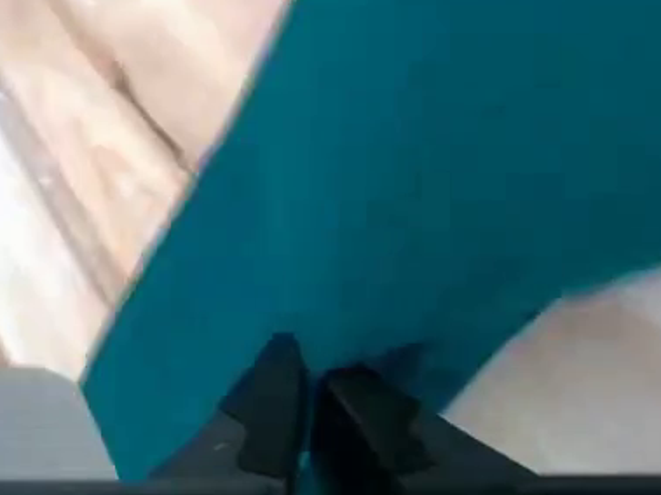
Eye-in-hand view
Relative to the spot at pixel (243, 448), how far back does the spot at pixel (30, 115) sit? 0.205 m.
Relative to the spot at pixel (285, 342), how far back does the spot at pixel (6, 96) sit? 0.176 m.
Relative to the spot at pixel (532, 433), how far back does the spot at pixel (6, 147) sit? 0.099 m.
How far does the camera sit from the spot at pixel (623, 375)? About 0.167 m.
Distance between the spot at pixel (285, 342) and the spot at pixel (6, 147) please roughly 0.246 m
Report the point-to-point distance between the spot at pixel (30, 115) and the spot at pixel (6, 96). It comes to 0.023 m.
